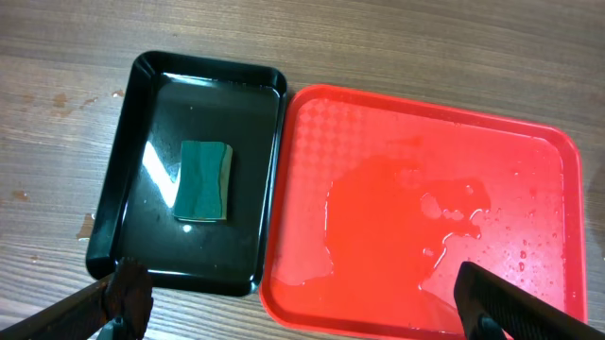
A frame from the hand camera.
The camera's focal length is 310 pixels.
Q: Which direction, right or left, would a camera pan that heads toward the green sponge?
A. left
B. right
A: A
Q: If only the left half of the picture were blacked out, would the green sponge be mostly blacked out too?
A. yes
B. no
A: A
